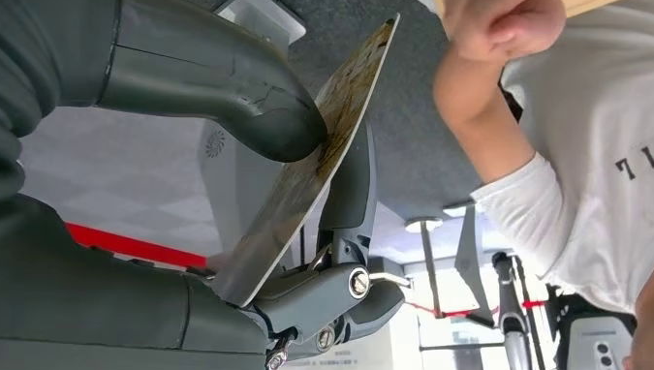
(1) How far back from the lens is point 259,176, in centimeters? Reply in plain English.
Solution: Seen from the camera, point 259,176 lies at a depth of 126.7 cm.
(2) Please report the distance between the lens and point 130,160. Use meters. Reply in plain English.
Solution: Point 130,160 has a depth from the camera of 2.537 m.
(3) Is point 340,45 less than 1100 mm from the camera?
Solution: No.
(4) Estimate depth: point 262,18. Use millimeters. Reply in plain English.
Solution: The z-distance from the camera to point 262,18 is 1472 mm.
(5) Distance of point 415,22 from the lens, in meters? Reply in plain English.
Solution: The distance from the camera to point 415,22 is 1.622 m.
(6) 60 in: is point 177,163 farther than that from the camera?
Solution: Yes.
